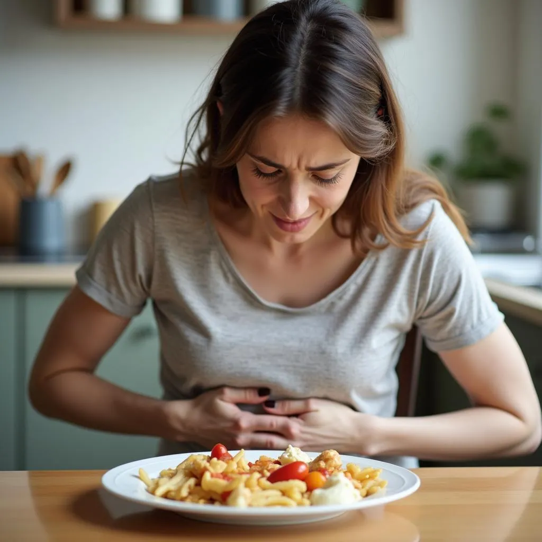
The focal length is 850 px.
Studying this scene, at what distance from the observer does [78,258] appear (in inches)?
108

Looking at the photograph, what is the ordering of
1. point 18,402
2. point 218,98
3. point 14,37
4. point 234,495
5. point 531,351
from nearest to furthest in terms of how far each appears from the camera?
1. point 234,495
2. point 218,98
3. point 531,351
4. point 18,402
5. point 14,37

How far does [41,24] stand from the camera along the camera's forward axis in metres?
3.05

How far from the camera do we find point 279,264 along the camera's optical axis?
4.63 feet

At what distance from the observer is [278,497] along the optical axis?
815 mm

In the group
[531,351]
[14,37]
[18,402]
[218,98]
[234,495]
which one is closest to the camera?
[234,495]

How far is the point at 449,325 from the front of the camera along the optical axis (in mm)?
1340

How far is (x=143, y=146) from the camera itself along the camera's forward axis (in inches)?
124

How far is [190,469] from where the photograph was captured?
88 centimetres

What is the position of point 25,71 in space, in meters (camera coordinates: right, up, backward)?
(-0.88, 0.72, -3.06)

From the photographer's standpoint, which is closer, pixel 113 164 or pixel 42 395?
pixel 42 395

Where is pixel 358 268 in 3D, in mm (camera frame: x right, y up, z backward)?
(140, 4, -1374)

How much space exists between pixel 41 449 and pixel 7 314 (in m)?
0.41

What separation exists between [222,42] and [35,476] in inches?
94.4

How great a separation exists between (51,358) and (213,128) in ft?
1.51

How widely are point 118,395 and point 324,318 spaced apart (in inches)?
13.8

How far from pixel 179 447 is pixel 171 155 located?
1.94m

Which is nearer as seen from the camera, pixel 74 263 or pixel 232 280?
pixel 232 280

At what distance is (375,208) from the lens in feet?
4.41

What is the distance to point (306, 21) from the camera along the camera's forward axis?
1191mm

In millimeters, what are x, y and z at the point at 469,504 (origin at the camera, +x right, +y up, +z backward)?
(212, -249, -911)

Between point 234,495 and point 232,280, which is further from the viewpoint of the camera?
point 232,280

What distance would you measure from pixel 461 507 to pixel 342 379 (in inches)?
17.5
